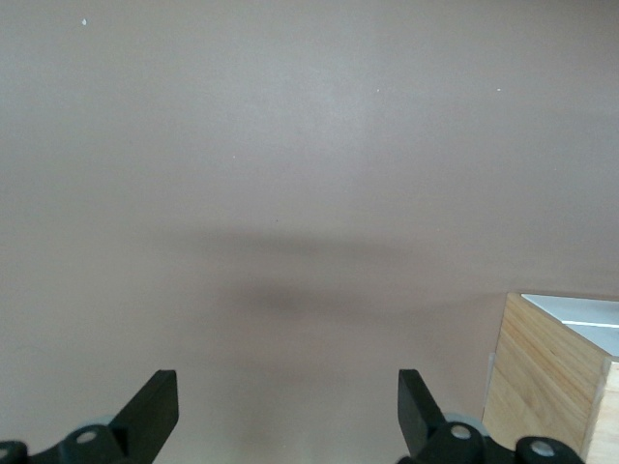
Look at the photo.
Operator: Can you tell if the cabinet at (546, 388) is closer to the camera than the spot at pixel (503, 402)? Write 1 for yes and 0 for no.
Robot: 1
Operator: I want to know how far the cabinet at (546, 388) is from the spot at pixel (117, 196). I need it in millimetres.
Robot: 641 millimetres
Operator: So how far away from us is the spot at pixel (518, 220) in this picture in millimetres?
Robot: 554 millimetres
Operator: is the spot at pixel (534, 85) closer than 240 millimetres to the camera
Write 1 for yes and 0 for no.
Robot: 0
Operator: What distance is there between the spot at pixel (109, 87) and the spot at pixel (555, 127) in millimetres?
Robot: 626 millimetres
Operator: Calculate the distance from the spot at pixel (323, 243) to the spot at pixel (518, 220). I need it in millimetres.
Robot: 292 millimetres
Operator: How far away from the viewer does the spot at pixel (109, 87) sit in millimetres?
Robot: 512 millimetres
